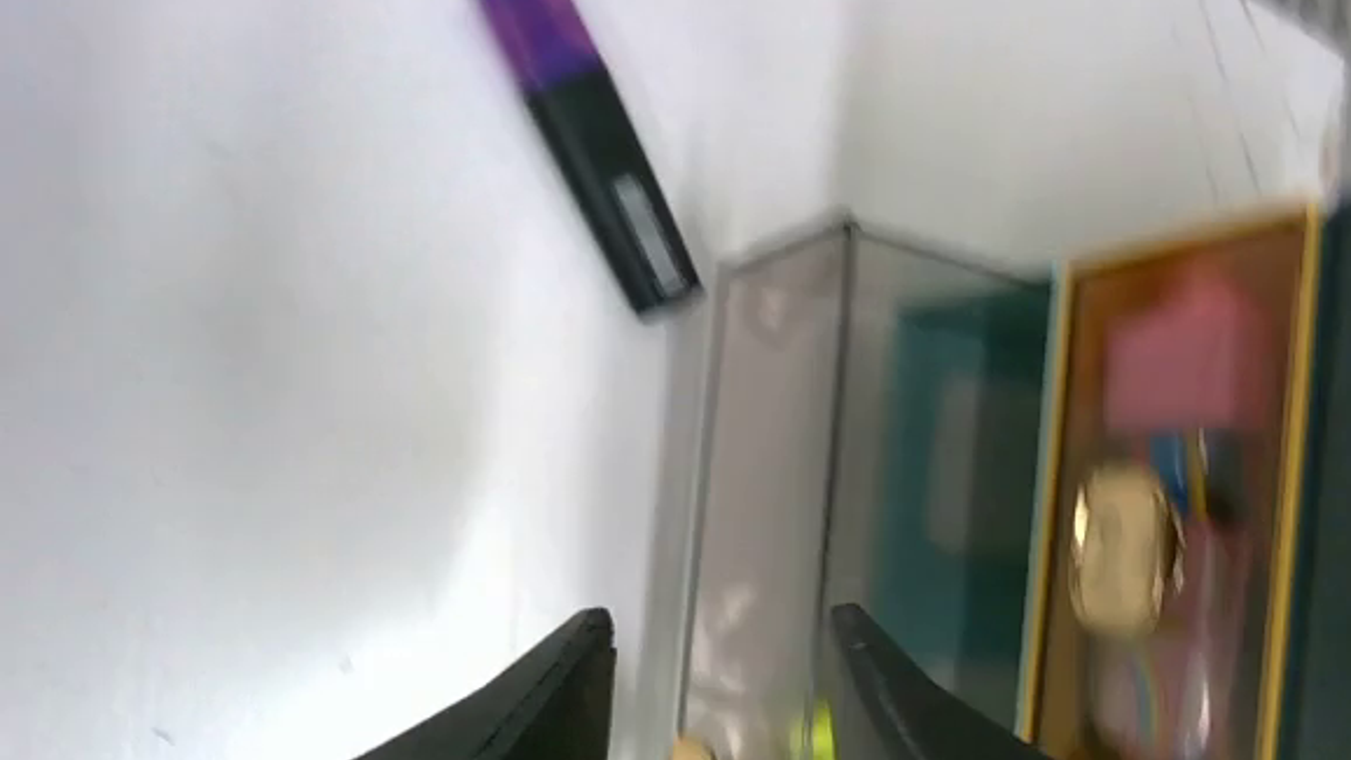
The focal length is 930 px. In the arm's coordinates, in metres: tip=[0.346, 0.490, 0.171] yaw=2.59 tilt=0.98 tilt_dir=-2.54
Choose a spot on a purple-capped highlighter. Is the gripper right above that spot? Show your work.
Purple-capped highlighter: at (531, 17)
Spot straight below the gripper: (490, 572)
Gap right in the image ≈ 0.008 m
Gap up in the image ≈ 0.154 m
Image right, in the arm's axes = (cos(yaw), sin(yaw)) = (cos(2.59), sin(2.59)) = (-0.852, 0.524)
Image up, in the arm's axes = (-sin(yaw), cos(yaw)) = (-0.524, -0.852)
Move = gap right × image right + gap up × image up = 0.008 × (-0.852, 0.524) + 0.154 × (-0.524, -0.852) = (-0.088, -0.127) m
Target = tip + move = (0.346, 0.490) + (-0.088, -0.127) = (0.258, 0.363) m
Length of the move = √((-0.088)² + (-0.127)²) = 0.155 m
Lined up (within 0.02 m)? 0.155 ≥ 0.02, so no
